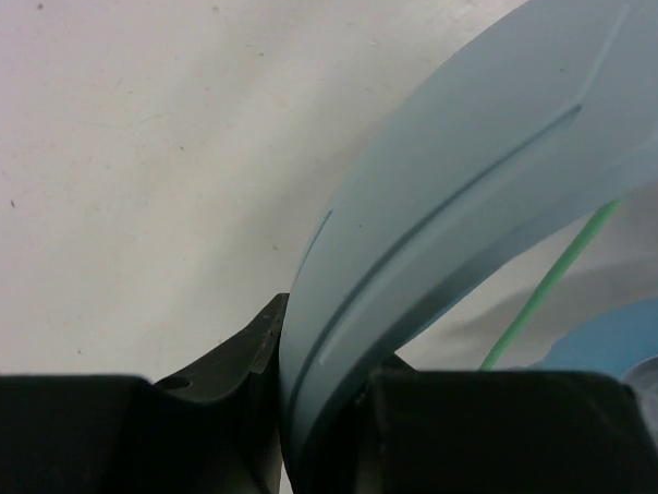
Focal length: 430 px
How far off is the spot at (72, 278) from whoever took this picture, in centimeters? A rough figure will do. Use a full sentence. The distance from the camera to the spot at (72, 278) is 30cm.
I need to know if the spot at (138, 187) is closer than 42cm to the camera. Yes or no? yes
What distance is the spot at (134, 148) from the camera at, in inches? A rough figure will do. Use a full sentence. Along the camera's viewing axis, the spot at (134, 148) is 10in out.
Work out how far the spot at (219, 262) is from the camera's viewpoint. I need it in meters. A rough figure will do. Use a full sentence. The depth of the spot at (219, 262) is 0.27m.
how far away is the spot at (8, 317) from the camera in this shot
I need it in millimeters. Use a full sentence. The range from the camera to the spot at (8, 317) is 328mm.
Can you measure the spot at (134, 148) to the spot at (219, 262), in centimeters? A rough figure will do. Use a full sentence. Measured point to point, the spot at (134, 148) and the spot at (219, 262) are 8cm apart.
